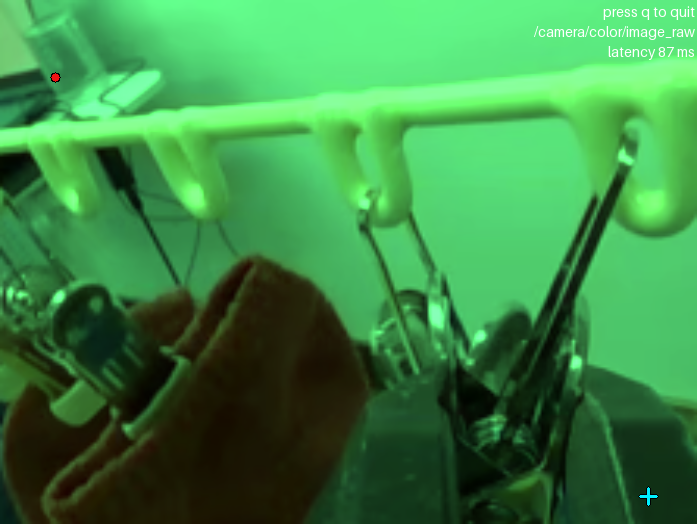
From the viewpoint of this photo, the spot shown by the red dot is 1.337 m away.
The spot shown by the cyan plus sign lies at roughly 0.071 m from the camera.
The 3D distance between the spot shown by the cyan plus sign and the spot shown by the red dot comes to 1.367 m.
